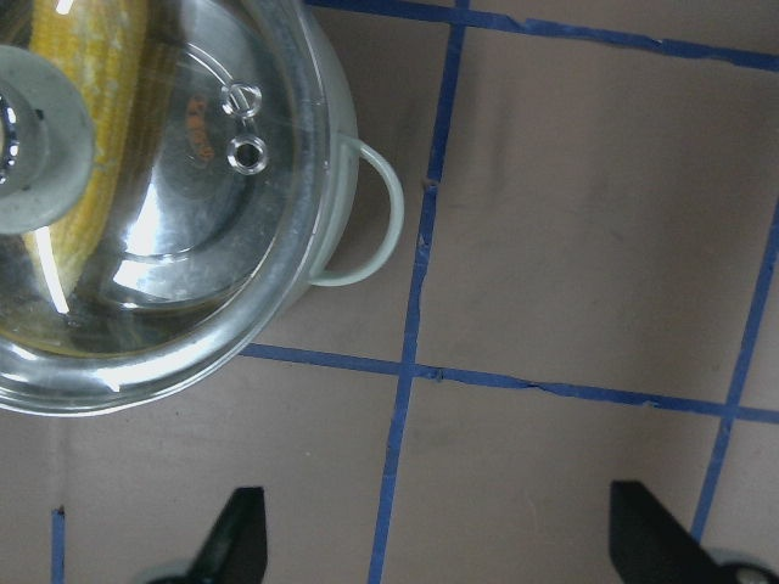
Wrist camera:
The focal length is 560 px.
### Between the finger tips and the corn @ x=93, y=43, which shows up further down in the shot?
In the shot, the finger tips appear further down.

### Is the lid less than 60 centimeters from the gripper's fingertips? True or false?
True

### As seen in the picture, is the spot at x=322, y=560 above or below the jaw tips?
The spot at x=322, y=560 appears below the jaw tips in the picture.

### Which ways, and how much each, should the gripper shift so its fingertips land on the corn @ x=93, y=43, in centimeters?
For the tool tip to get to the corn @ x=93, y=43, move it 16.0 centimeters left, 17.0 centimeters up and 13.3 centimeters forward.

